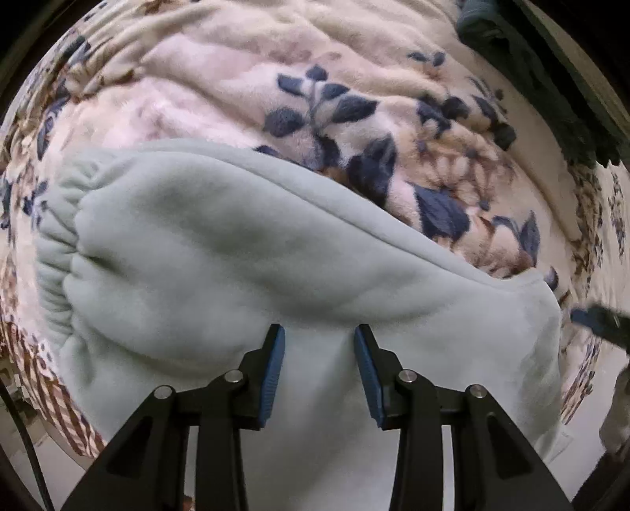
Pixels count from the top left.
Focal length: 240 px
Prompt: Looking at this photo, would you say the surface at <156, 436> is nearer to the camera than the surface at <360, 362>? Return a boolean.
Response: true

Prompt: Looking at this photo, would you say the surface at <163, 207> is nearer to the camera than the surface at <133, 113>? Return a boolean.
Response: true

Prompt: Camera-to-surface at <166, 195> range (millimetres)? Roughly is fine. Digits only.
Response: 85

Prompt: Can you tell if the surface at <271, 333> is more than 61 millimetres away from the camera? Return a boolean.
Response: true

